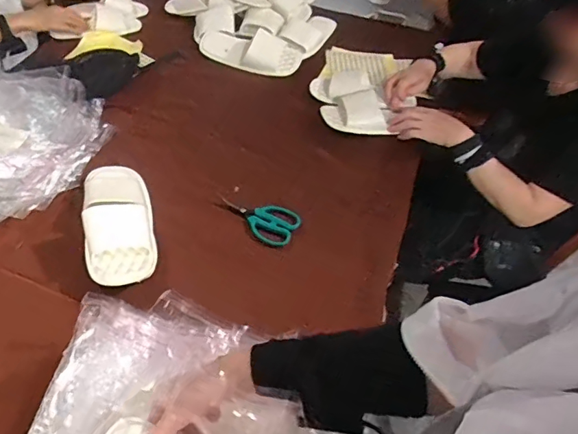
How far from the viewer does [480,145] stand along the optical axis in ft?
3.275

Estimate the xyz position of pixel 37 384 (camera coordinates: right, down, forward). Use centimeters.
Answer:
(-33.9, 22.5, 60.2)

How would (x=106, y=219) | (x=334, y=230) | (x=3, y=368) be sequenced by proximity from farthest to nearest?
(x=334, y=230)
(x=106, y=219)
(x=3, y=368)

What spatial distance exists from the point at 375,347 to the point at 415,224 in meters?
0.731

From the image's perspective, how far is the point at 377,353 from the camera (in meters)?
0.474

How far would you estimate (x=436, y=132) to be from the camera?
1028 mm

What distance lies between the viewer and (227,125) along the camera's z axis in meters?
0.985

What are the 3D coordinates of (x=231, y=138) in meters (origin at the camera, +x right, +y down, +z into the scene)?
(-0.121, -0.165, 0.966)

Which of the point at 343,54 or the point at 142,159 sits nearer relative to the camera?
the point at 142,159

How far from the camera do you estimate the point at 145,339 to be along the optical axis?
0.570 meters

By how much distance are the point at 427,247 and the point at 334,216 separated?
17.12 inches

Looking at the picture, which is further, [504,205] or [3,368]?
[504,205]

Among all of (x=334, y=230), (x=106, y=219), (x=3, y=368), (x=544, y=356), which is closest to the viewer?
(x=544, y=356)

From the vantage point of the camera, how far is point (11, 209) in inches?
30.27

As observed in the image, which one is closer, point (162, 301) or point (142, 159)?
point (162, 301)

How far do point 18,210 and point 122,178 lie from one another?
0.182m

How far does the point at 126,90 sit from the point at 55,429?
77.0cm

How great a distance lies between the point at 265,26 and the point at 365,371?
1.020 metres

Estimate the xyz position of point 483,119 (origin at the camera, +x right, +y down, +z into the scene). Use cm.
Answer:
(58.1, -29.4, 144.0)

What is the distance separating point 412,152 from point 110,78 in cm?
70.4

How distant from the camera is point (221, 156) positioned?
92.1cm

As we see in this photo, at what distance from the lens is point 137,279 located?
0.699m

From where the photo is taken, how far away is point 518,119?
142.1 centimetres
